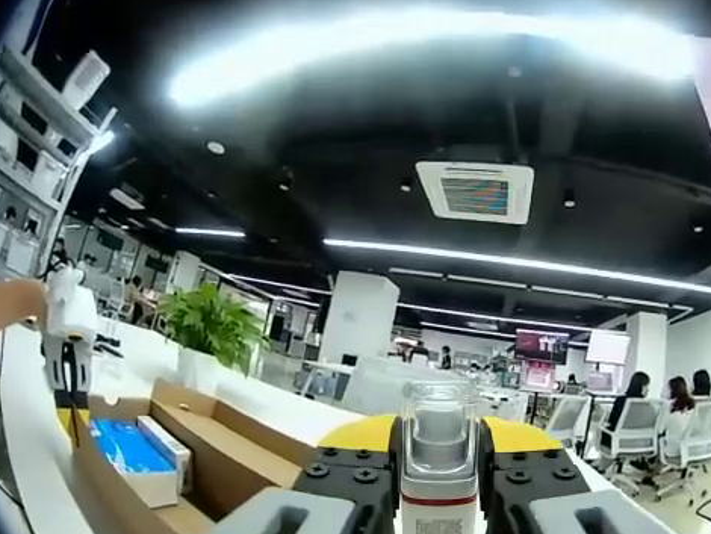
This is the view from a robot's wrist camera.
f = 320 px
Where along the depth axis is the box near [215, 453], counting from the camera? (in feet) The box near [215, 453] sits about 1.0 ft away.
Say the depth of the potted plant near [215, 324]. (in feet) It's about 2.8 ft away.
What's the camera's distance to the spot at pixel [324, 90]? (in feet) 7.2 ft from the camera.
Looking at this photo, is the spot at pixel [347, 227] farther from the camera than the spot at pixel [309, 297]? Reply YES or NO. NO.
